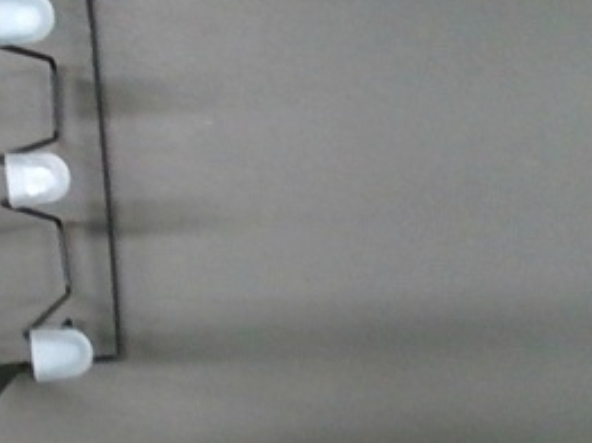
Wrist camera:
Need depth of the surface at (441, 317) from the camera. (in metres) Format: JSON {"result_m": 0.523}
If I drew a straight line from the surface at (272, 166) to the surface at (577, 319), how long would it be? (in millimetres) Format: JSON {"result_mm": 200}
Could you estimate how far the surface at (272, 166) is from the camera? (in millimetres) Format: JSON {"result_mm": 507}
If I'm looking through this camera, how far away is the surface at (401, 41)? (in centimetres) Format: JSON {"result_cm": 50.9}
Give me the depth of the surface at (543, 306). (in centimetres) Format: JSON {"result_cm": 52.9}
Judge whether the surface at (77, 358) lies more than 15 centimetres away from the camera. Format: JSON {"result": true}
